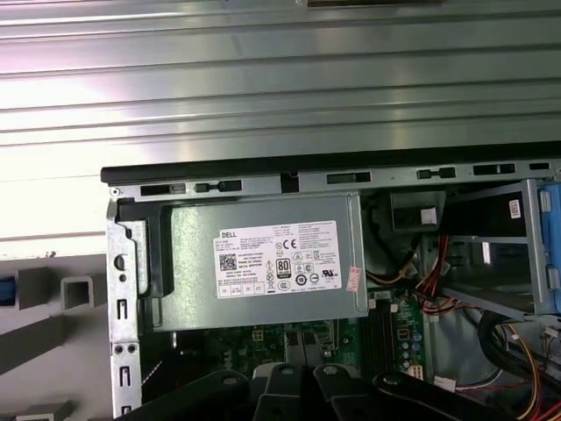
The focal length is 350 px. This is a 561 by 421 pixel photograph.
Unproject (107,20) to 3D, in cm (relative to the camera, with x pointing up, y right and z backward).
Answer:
(21.8, -19.4, -38.5)

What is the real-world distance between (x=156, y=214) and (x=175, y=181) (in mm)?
23

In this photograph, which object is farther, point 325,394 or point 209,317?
point 209,317

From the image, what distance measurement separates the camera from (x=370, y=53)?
38.9 cm

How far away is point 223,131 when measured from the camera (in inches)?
14.98

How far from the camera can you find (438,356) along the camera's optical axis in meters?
0.365

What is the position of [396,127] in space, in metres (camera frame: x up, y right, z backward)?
(0.098, 0.130, -0.386)

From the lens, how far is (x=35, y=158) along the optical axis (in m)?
0.374

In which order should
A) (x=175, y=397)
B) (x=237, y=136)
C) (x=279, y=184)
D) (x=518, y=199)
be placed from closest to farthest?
(x=175, y=397) → (x=279, y=184) → (x=518, y=199) → (x=237, y=136)

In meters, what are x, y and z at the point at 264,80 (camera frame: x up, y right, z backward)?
(0.150, -0.018, -0.385)

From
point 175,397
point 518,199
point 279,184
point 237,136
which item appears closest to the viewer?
point 175,397

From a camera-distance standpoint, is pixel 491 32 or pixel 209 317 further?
pixel 491 32

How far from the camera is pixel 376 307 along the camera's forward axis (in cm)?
34.9

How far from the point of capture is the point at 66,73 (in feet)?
1.247

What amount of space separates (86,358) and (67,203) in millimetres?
164

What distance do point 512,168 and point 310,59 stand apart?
0.826ft

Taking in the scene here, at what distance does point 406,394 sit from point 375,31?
39.8 cm

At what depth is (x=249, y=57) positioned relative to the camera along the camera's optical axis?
15.19 inches

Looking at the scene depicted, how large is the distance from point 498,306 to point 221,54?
1.178ft

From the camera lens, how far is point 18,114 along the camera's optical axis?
376 millimetres

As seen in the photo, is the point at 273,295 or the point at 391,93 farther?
the point at 391,93

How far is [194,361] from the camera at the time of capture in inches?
11.10

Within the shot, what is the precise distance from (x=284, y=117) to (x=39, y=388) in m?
0.383
